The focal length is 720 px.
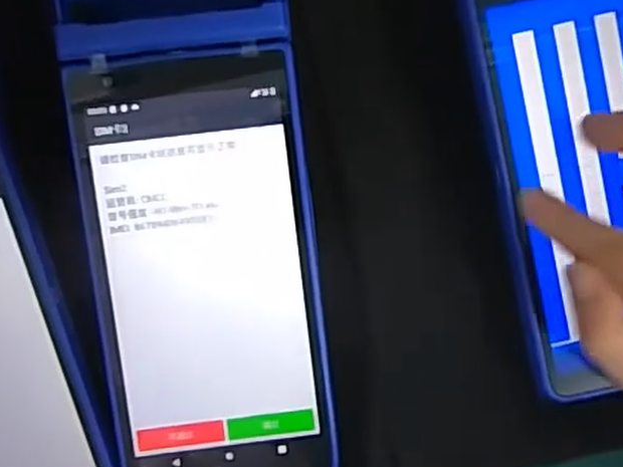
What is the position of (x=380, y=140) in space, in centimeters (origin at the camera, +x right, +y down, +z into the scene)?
(2.8, -3.8, 29.3)

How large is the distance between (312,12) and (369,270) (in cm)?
10.6

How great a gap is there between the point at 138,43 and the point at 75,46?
21 mm

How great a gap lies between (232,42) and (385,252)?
0.10 meters

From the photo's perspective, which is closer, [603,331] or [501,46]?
[603,331]

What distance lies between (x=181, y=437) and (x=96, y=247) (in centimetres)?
7.6

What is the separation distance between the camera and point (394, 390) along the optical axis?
0.949ft

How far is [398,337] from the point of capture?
292 millimetres

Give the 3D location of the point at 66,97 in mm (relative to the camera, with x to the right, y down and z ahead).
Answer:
(-83, -46, 246)

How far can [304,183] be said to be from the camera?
0.838ft

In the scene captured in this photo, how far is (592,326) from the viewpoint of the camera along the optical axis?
23.1 cm

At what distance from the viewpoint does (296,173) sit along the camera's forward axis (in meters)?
0.25

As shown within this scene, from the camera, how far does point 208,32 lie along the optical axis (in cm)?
24.5

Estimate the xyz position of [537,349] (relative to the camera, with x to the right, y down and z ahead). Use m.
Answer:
(0.084, 0.043, 0.267)

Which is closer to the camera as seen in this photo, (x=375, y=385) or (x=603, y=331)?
(x=603, y=331)

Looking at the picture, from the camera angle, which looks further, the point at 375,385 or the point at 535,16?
the point at 375,385

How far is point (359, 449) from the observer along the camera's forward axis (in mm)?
283

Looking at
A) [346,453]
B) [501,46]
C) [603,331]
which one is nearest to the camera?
[603,331]

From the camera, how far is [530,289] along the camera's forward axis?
264 millimetres

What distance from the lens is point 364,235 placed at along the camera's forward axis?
0.958 feet

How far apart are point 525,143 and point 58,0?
0.17 meters

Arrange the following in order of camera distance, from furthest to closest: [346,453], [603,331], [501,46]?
1. [346,453]
2. [501,46]
3. [603,331]

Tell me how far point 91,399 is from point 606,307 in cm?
17.9
